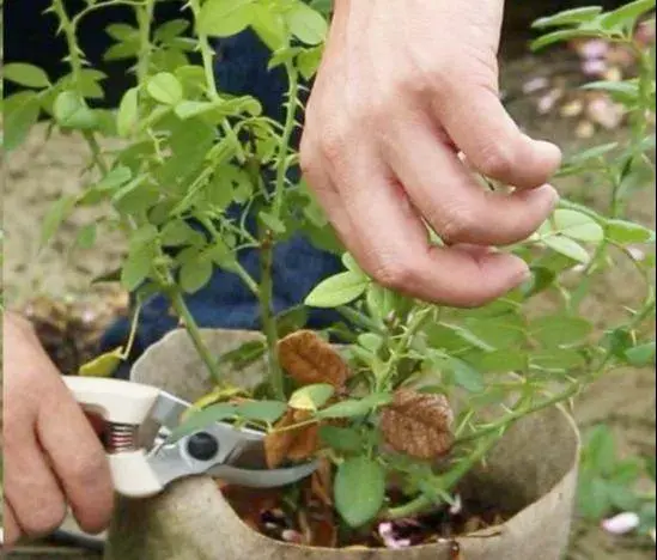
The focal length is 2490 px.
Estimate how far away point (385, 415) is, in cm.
123.8
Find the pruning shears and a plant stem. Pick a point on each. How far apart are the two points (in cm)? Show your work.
Pruning shears: at (178, 457), depth ≈ 124.3 cm
Plant stem: at (269, 314), depth ≈ 129.9 cm
Offset in the image plane ≈ 8.4 cm
Depth offset = 129.9 − 124.3 = 5.6 cm
Straight-line distance = √(offset in the image plane² + depth offset²) = √(8.4² + 5.6²) = 10.1 cm
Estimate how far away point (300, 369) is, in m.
1.27
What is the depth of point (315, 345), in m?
1.26
